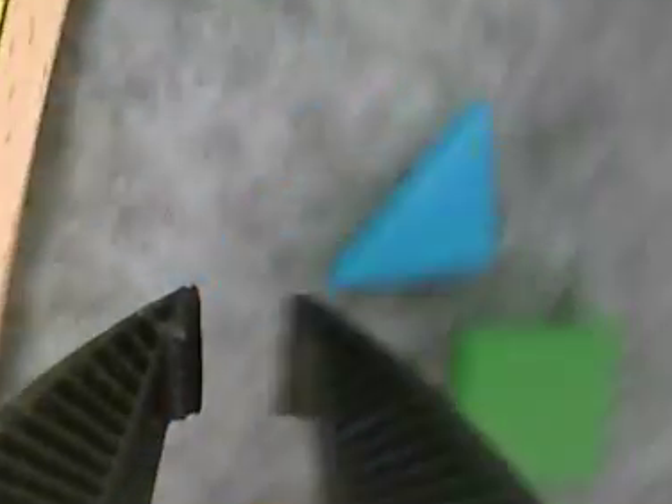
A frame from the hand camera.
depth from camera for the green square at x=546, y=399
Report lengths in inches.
The camera is 7.1 inches from the green square at x=546, y=399.

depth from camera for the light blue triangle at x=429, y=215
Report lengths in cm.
Close to 16.2 centimeters.

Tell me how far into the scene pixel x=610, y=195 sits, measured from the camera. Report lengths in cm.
It's 18.1 centimeters away.

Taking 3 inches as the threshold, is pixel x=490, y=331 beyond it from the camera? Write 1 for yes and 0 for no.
1

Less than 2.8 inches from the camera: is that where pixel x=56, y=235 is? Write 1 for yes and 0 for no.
0

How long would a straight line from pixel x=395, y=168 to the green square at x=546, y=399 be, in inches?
Looks like 2.3 inches.

